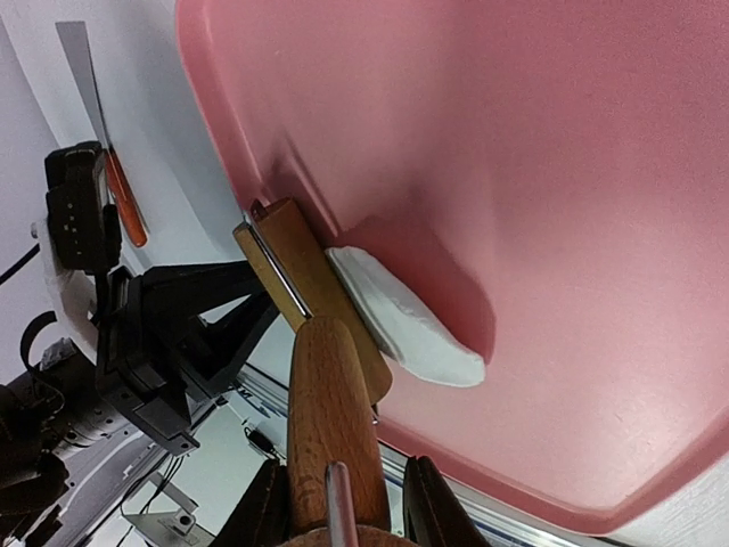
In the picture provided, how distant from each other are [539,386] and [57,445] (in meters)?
0.247

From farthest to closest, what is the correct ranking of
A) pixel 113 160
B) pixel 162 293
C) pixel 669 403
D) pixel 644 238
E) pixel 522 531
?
pixel 113 160 > pixel 522 531 > pixel 162 293 > pixel 669 403 > pixel 644 238

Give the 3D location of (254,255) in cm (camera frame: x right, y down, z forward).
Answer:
(-4.1, -0.8, 15.5)

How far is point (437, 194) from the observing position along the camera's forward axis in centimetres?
11.3

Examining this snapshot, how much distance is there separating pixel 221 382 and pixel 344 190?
123 mm

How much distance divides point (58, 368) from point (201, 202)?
13.0 cm

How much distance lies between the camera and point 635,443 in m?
0.126

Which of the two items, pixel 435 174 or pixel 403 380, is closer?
pixel 435 174

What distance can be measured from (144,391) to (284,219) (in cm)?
9.9

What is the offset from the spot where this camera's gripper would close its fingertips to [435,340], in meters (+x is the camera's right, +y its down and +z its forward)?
(0.027, -0.027, 0.050)

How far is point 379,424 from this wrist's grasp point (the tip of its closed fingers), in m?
0.214

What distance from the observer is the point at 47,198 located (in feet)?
0.397

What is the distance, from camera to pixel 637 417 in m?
0.117

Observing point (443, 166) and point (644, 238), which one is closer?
point (644, 238)

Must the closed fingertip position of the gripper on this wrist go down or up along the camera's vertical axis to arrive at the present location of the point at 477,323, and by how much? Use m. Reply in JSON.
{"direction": "up", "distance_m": 0.033}

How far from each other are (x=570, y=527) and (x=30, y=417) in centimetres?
33.2

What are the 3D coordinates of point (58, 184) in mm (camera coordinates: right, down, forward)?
(-118, -36, 122)

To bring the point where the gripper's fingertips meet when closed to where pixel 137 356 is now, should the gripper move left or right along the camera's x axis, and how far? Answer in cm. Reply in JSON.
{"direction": "left", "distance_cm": 9.4}

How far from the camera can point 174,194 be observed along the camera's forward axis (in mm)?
243

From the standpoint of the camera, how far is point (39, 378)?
0.162 meters

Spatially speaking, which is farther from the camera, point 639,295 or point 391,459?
point 391,459

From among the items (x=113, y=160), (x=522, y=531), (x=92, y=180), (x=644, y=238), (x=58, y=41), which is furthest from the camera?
(x=113, y=160)

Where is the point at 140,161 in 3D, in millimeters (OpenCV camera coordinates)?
(-156, -82, 248)

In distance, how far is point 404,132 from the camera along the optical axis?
0.345ft

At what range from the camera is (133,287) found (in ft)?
0.589

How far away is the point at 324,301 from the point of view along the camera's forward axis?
16.2 centimetres

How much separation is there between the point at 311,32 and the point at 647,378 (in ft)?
0.500
